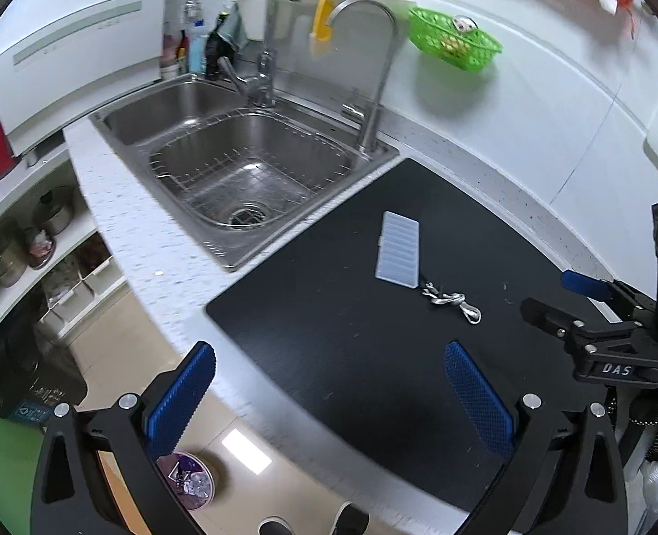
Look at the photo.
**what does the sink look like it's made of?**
It looks like stainless steel.

**Is the black counter mat seen at column 350, row 334 less than 0.2m from the camera?**
No.

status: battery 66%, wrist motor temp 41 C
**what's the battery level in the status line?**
The battery is at 66%.

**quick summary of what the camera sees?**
A kitchen corner with a sink, a black mat on a speckled white counter, a few small items on the mat, and black grippers with blue pads in front.

